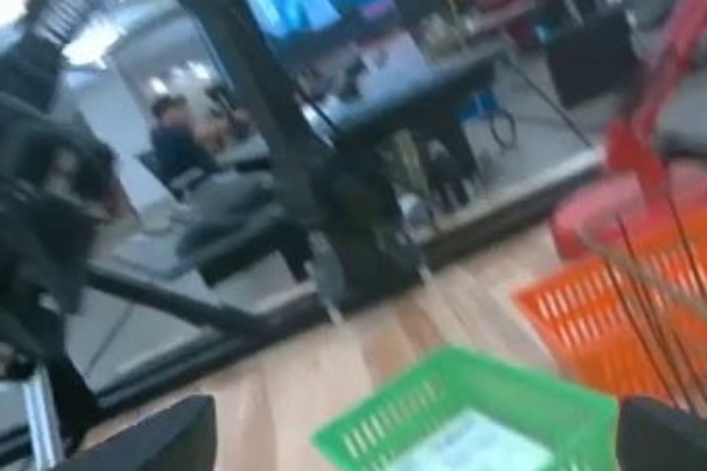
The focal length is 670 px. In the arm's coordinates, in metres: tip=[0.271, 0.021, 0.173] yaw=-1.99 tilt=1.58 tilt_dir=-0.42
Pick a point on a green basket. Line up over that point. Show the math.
Green basket: pixel (467, 455)
Where the gripper would land: below the picture
Gap right in the picture ≈ -0.007 m
Gap up in the picture ≈ 0.242 m
Picture right, in the arm's axes = (cos(yaw), sin(yaw)) = (cos(-1.99), sin(-1.99)) = (-0.407, -0.913)
Picture up, in the arm's axes = (-sin(yaw), cos(yaw)) = (0.913, -0.407)
Move = gap right × picture right + gap up × picture up = -0.007 × (-0.407, -0.913) + 0.242 × (0.913, -0.407) = (0.224, -0.092) m
Goal = tip + move = (0.271, 0.021) + (0.224, -0.092) = (0.495, -0.071) m
Distance to move = √(0.224² + (-0.092)²) = 0.242 m
Lined up already (within 0.02 m)? 0.242 ≥ 0.02, so no
